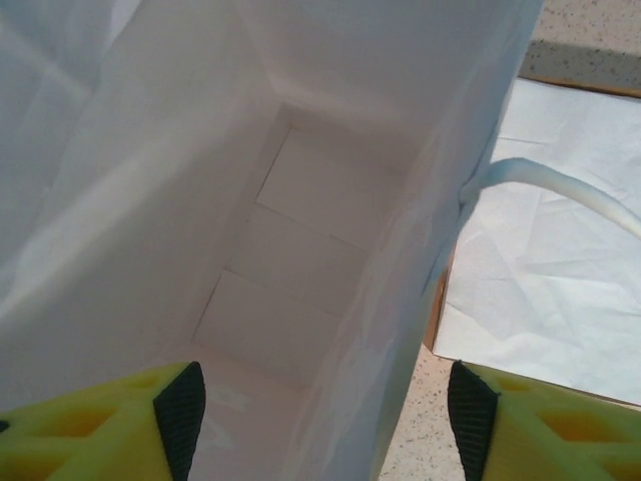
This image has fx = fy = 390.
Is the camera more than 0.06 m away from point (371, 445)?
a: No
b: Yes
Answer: b
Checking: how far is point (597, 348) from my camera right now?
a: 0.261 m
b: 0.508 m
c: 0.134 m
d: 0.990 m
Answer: a
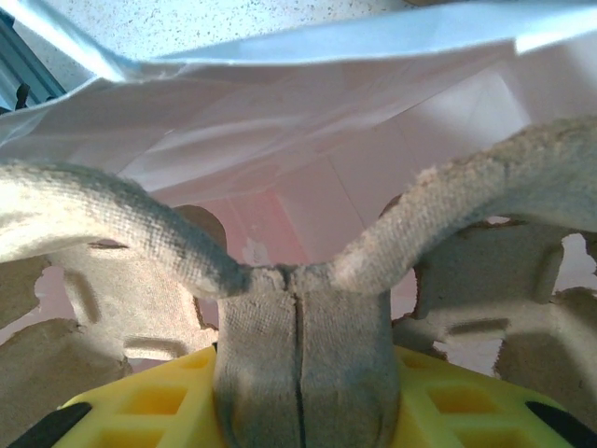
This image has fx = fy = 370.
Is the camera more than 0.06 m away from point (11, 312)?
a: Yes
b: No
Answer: a
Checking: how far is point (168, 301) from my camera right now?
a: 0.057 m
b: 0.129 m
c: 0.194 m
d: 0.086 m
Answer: d
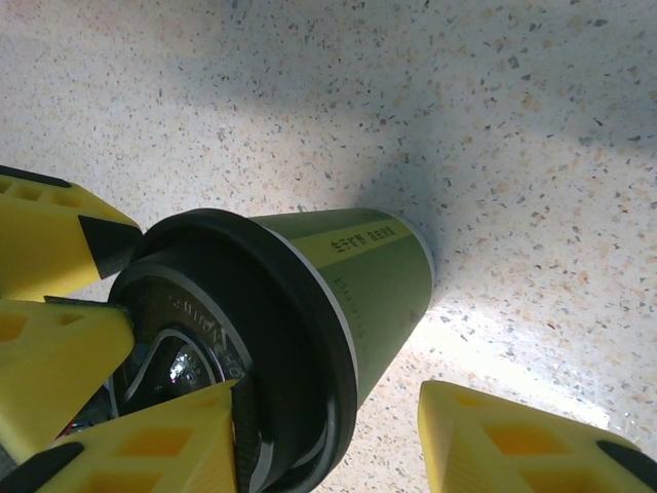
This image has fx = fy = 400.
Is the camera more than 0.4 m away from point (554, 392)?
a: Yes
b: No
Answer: b
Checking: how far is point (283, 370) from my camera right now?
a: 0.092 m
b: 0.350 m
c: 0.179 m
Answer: a
